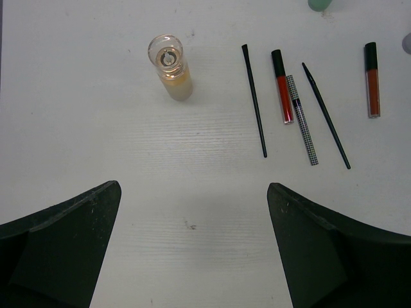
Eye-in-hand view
Along the approach axis only, how far from the fingertips to the thin black brush near (255, 102)?
A. 20 centimeters
B. 36 centimeters
A
How far away along the pointing direction is the slanted black stick near (327, 115) from the gripper fingertips?
A. 11 centimeters
B. 30 centimeters
C. 18 centimeters
C
Is the slanted black stick near (327, 115) left or right of the robot hand?
A. left
B. right
B
Whether the black-capped red tube near (283, 86) is to the gripper's right.
A. Yes
B. No
A
The gripper tips — how far from the checkered pencil near (301, 119)?
A. 15 centimeters
B. 9 centimeters
C. 25 centimeters
C
Distance, please: fingertips to the beige bottle near (171, 73).
A. 16 centimeters
B. 4 centimeters
C. 31 centimeters
D. 8 centimeters
A
Operator check: the thin black brush near (255, 102) left or right of TCP?
A. right
B. left
A
